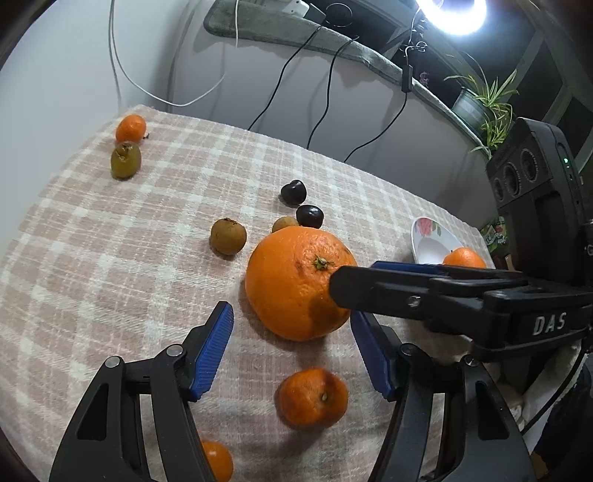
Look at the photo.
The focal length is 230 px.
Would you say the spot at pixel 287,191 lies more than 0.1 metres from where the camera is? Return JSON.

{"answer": true}

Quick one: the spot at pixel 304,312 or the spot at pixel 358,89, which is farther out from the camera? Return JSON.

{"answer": "spot at pixel 358,89"}

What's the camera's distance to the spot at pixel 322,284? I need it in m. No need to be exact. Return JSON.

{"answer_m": 0.12}

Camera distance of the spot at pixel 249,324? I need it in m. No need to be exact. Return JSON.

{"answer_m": 0.14}

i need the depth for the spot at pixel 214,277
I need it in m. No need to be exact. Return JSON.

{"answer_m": 0.15}

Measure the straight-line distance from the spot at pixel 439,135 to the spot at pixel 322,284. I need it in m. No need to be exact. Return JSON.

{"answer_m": 0.58}

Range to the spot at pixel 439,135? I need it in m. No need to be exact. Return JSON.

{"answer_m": 0.45}

